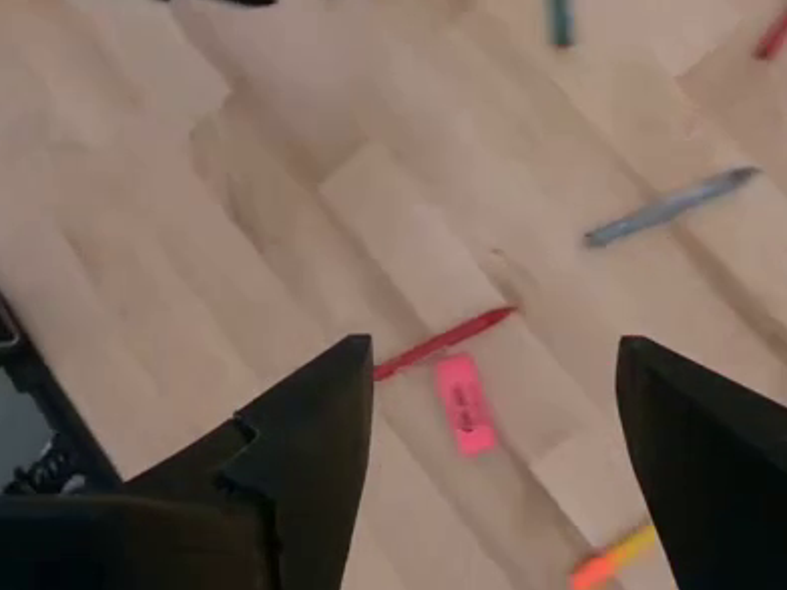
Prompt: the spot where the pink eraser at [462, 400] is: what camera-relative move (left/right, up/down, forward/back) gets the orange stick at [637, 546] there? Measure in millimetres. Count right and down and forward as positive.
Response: -85, -67, +22

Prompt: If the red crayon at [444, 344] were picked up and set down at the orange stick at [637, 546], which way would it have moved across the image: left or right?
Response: right

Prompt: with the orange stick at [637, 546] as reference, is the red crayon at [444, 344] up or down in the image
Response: up

